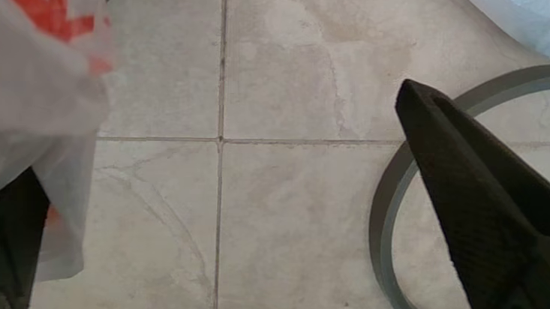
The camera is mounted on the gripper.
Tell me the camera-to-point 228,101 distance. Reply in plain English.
Approximately 0.350 metres.

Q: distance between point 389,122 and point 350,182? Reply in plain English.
About 0.054 metres.

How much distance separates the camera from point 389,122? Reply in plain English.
Approximately 0.375 metres.

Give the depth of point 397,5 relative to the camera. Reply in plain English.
I'd say 0.342 metres.

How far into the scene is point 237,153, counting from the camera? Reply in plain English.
Roughly 0.366 metres from the viewpoint.

